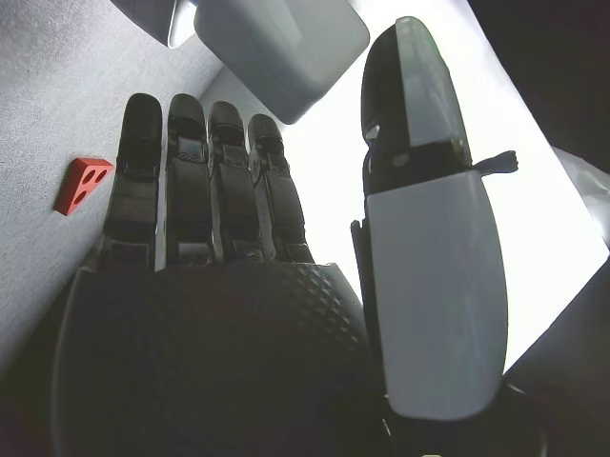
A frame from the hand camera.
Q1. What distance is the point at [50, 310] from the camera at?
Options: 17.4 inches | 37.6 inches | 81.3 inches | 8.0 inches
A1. 17.4 inches

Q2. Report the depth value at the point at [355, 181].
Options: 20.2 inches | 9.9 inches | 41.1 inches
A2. 20.2 inches

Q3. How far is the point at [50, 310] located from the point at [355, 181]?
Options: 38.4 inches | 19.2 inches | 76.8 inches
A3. 19.2 inches

